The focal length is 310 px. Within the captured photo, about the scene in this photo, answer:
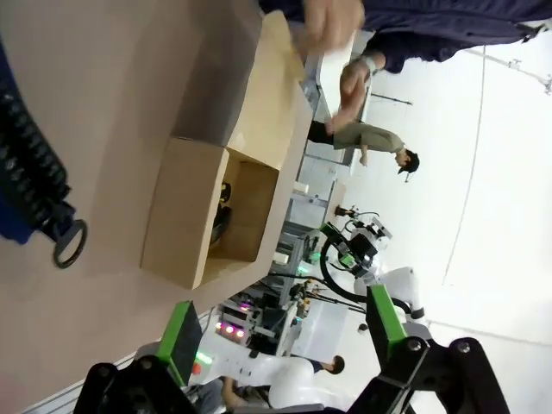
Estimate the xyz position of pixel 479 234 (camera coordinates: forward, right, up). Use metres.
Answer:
(3.473, 2.643, -0.293)

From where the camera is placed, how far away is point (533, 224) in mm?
3179

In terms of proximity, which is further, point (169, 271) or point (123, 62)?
point (169, 271)

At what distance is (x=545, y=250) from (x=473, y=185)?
148.7 centimetres

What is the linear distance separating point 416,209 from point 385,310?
13.175 ft

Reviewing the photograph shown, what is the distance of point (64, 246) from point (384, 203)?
3.995m

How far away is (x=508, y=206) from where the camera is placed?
10.864 ft

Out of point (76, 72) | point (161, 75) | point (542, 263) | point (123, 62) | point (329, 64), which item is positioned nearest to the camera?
point (76, 72)

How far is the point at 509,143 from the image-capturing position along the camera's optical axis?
3258 mm

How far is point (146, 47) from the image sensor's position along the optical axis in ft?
0.925

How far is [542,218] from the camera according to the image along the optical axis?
3.125 meters

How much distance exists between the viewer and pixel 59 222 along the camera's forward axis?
17.0 cm

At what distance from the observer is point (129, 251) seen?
362 millimetres

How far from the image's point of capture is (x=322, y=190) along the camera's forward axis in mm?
3887

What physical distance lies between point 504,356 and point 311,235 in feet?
11.750

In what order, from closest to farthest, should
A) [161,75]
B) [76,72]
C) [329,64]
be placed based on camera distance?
[76,72]
[161,75]
[329,64]

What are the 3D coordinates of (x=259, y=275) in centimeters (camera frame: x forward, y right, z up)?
(96.2, -5.4, -20.0)

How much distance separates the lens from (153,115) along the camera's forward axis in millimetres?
335

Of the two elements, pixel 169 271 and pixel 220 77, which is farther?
pixel 220 77

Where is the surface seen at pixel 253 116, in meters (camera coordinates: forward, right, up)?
(0.390, -0.030, 0.124)

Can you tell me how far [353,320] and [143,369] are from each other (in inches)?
121.33

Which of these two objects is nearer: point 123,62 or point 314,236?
point 123,62

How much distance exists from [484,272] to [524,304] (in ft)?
2.890
